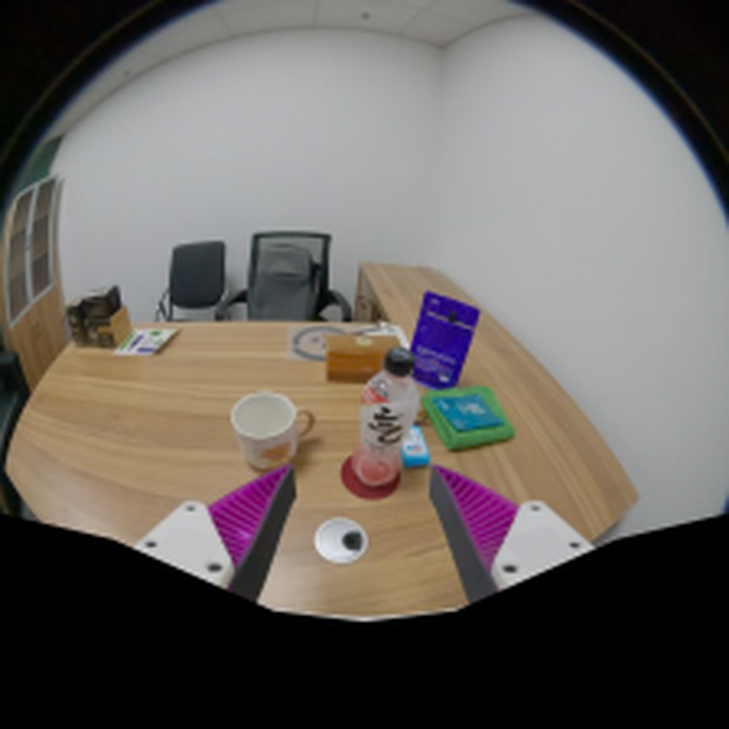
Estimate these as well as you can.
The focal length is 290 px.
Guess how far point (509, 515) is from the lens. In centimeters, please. Roughly 9.3 centimeters.
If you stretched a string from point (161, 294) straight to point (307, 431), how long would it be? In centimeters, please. 187.9 centimeters or so.
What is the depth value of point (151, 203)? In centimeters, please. About 122.3 centimeters from the camera.
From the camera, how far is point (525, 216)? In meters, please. The camera is 0.808 meters from point (525, 216).
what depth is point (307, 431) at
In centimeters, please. 43.3 centimeters.
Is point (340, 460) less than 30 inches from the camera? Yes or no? yes
